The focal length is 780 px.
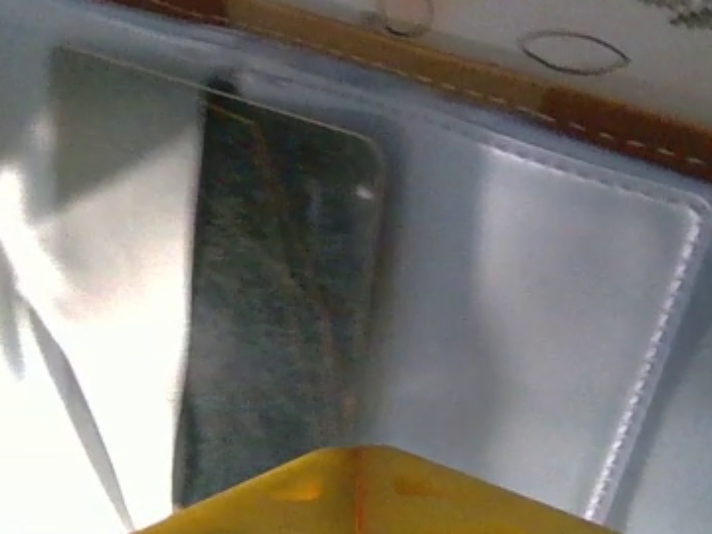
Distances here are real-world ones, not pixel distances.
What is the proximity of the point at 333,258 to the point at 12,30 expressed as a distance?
68mm

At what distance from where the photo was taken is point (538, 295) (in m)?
0.09

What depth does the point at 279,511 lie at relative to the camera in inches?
3.03

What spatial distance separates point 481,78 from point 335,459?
0.05m

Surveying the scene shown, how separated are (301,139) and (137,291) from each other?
4.7 cm

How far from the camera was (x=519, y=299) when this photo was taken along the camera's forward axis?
0.310 ft

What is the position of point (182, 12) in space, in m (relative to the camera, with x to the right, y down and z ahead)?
(-0.024, -0.036, 0.105)

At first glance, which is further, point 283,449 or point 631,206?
point 283,449

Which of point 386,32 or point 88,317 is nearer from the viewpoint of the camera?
point 386,32

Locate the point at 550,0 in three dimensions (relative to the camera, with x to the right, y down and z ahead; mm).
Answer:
(21, -28, 80)

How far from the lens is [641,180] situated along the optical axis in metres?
0.08

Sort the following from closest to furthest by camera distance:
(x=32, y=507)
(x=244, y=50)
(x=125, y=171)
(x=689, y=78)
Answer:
(x=689, y=78)
(x=244, y=50)
(x=125, y=171)
(x=32, y=507)

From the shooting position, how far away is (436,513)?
0.249 ft

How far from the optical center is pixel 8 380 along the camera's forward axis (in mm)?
164

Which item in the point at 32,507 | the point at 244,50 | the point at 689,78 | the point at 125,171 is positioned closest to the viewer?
the point at 689,78

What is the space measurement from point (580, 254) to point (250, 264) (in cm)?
4.9

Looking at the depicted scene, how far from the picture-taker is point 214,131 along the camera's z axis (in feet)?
0.36

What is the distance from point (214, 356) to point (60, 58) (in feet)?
0.18

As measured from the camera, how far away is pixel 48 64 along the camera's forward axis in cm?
12.2

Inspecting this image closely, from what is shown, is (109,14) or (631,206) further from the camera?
(109,14)

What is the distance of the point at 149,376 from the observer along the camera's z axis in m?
0.14

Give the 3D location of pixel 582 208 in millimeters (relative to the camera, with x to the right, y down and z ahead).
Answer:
(25, -7, 86)

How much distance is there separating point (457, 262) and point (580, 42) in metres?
0.03
